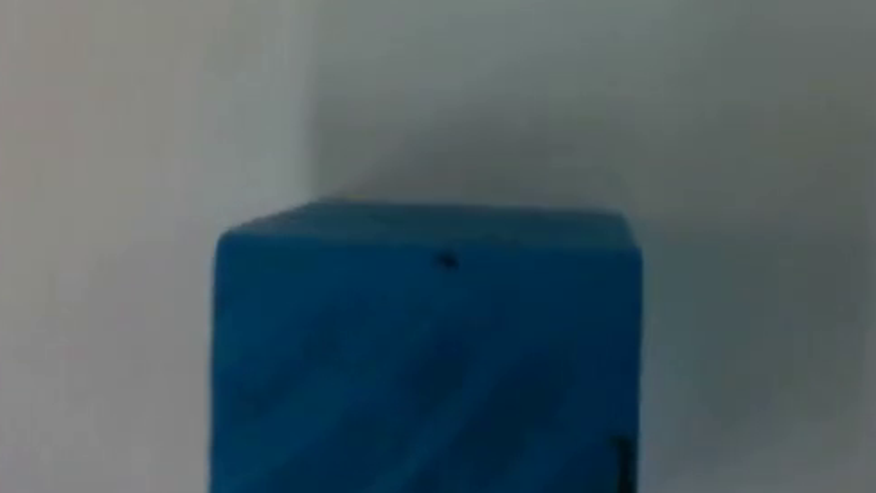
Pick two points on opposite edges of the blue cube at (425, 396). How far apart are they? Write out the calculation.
Actual size ≈ 4.9 cm
Edges: (213, 396), (637, 396)
Size in pixels = 637 - 213 = 424 px
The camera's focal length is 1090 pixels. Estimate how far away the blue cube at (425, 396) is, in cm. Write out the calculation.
Depth = focal length · actual size / size in pixels = 1090 · 4.9 / 424 = 12.6 cm
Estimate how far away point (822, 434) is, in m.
0.18
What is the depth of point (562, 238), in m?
0.14
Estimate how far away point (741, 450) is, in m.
0.18
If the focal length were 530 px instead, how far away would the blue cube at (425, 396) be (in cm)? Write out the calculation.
Depth = focal length · actual size / size in pixels = 530 · 4.9 / 424 = 6.1 cm
